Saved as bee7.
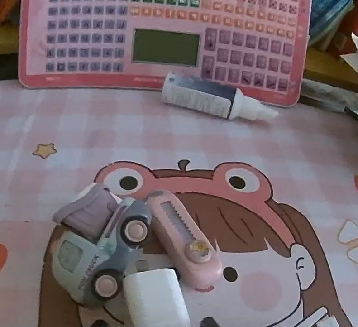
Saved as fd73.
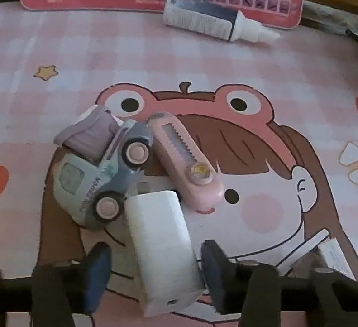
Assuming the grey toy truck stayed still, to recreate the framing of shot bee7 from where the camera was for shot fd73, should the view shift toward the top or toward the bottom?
toward the top
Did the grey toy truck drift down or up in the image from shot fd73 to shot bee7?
down
